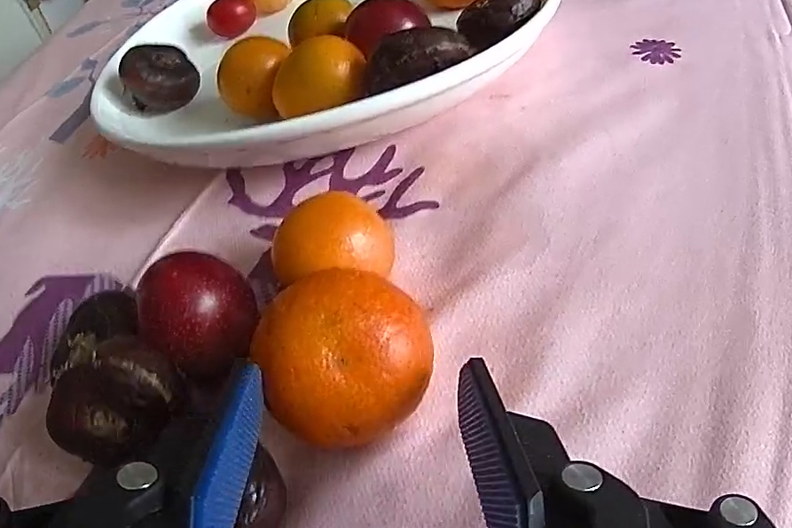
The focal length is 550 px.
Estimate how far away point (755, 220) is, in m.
0.15
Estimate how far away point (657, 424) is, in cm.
11.9
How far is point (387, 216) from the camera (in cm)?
19.5
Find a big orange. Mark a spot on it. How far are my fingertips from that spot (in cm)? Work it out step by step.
Where the fingertips would meet: at (366, 385), depth ~ 12.9 cm
Big orange: at (341, 349), depth ~ 12.3 cm
Forward = object depth - fingertip depth = 12.3 - 12.9 = -0.6 cm
Right of the fingertips ~ -0.6 cm
Down from the fingertips ~ -1.0 cm
Straight-line distance = sqrt(forward**2 + right**2 + down**2) = sqrt((-0.6)**2 + (-0.6)**2 + (-1.0)**2) = 1.3 cm
